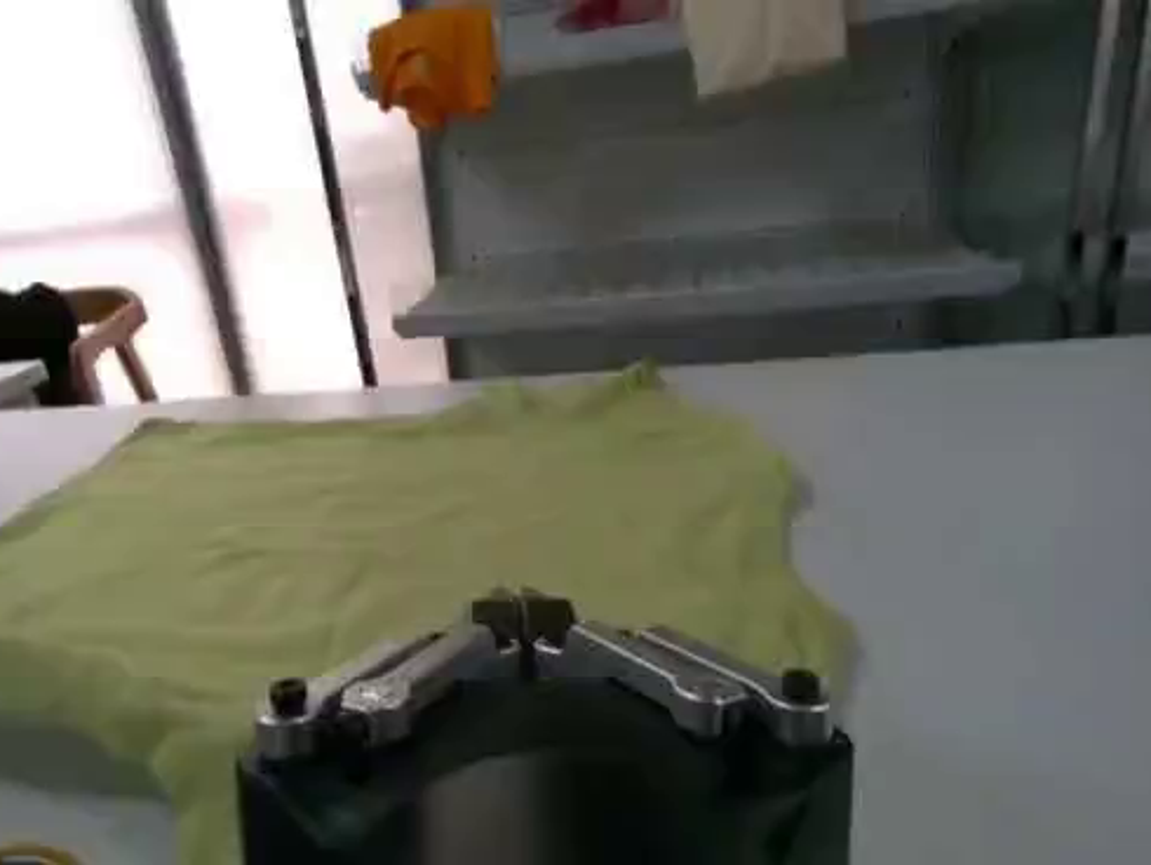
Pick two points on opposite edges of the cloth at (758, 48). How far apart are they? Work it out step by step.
Actual size ~ 19.0 cm
Endpoints: (691, 48), (844, 48)
Apparent size = 844 - 691 = 153 px
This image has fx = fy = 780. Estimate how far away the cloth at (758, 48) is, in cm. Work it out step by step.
Depth = focal length * actual size / apparent size = 780 * 19.0 / 153 = 96.9 cm
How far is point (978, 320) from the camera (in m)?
1.242
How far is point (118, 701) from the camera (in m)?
0.296
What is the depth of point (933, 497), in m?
0.399
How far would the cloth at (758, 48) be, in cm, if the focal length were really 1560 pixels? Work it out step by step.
Depth = focal length * actual size / apparent size = 1560 * 19.0 / 153 = 193.7 cm
